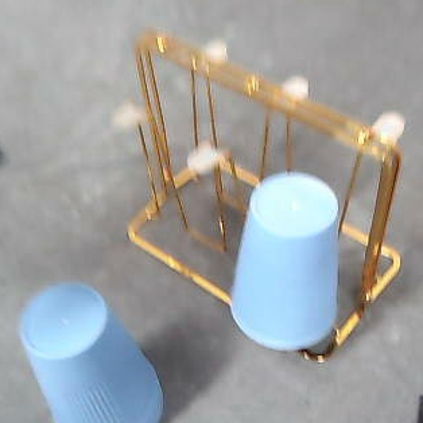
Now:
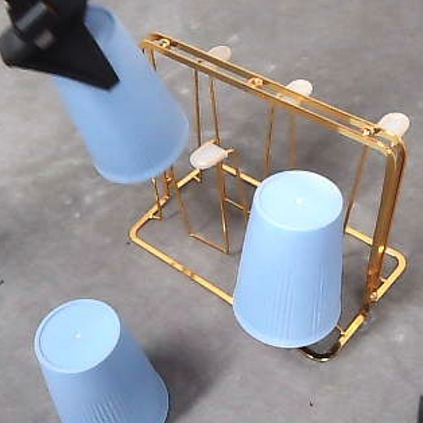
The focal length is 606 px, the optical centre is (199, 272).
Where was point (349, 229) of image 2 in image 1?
[345, 228]
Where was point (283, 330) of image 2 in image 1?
[280, 331]
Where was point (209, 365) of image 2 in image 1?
[207, 365]
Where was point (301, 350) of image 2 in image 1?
[297, 351]
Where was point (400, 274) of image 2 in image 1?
[395, 273]
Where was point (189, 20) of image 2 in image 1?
[185, 13]
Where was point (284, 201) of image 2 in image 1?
[280, 207]
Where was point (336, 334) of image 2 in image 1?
[331, 334]
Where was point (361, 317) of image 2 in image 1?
[356, 316]
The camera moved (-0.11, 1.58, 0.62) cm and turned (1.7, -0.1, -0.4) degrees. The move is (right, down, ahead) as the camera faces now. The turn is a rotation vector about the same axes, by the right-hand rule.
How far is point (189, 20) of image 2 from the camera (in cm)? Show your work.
In image 1: (185, 13)
Lens distortion: small
With the camera's turn undone = (185, 13) rotated by (-1.7, 0.1, 0.4) degrees = (188, 34)
Parallax in y = 34 - 20 = 14 px
Pixels from centre = 34 - 272 = -238 px
Depth = (focal length * move down - pixels from centre * move ahead) / parallax = (606 * 1.58 - (-238) * 0.62) / 14 = (957.48 - (-147.56)) / 14 = 1105.04 / 14 = 78.9 cm
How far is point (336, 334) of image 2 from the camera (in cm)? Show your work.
In image 1: (331, 334)
Lens distortion: small
With the camera's turn undone = (331, 334) rotated by (-1.7, 0.1, 0.4) degrees = (332, 353)
Parallax in y = 353 - 334 = 19 px
Pixels from centre = 353 - 272 = 81 px
Depth = (focal length * move down - pixels from centre * move ahead) / parallax = (606 * 1.58 - 81 * 0.62) / 19 = (957.48 - 50.22) / 19 = 907.26 / 19 = 47.8 cm
